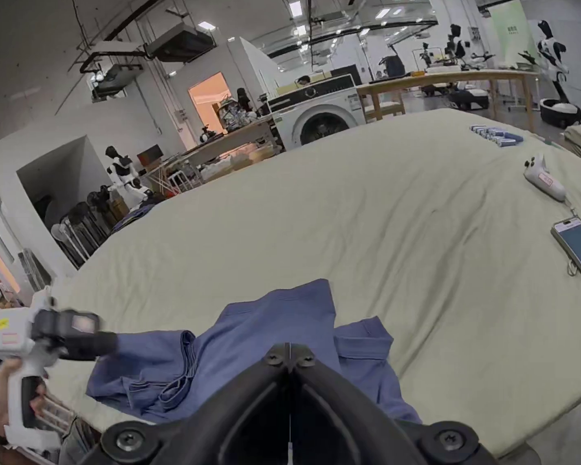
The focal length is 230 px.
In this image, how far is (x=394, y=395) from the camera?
0.509 ft

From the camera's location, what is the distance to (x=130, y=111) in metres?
4.70

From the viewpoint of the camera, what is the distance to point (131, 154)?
4682 mm

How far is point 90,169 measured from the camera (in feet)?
12.87

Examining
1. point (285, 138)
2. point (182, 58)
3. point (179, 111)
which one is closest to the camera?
point (285, 138)

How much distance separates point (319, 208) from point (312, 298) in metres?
0.24

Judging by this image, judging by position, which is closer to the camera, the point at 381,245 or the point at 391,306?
the point at 391,306

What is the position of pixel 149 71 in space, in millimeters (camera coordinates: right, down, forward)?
(-3761, -4396, 4494)

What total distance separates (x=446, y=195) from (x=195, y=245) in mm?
571

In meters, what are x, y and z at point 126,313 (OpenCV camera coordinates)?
(-0.371, 0.179, 0.418)

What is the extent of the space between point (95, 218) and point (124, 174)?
5.678ft

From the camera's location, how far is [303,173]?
703 mm

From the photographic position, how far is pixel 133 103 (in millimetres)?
4787

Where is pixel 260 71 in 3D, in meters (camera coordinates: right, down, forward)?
(-0.853, -4.654, 5.670)

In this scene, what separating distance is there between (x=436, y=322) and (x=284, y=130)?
1.54 m

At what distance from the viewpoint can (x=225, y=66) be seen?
16.792 feet

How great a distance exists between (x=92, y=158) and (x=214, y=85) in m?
3.77

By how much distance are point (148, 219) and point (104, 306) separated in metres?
0.65

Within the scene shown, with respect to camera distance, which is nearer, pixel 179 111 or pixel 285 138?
pixel 285 138

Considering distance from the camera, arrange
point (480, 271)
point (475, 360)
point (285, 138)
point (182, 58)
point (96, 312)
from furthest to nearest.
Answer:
point (182, 58) → point (285, 138) → point (96, 312) → point (480, 271) → point (475, 360)

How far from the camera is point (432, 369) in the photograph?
161 mm

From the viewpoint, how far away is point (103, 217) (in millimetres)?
3997

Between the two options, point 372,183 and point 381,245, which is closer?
point 381,245
